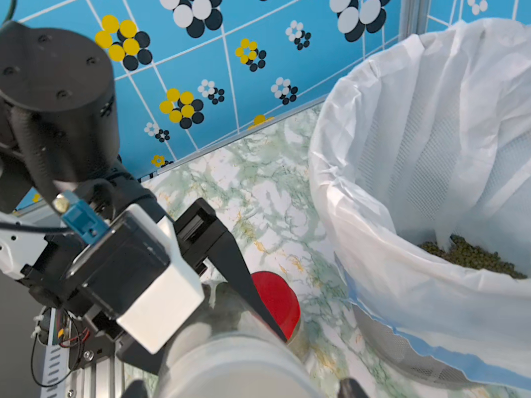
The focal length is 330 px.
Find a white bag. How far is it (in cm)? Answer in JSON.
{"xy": [507, 134], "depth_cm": 31.0}
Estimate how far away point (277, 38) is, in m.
0.66
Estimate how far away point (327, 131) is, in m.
0.26
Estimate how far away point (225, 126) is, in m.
0.76
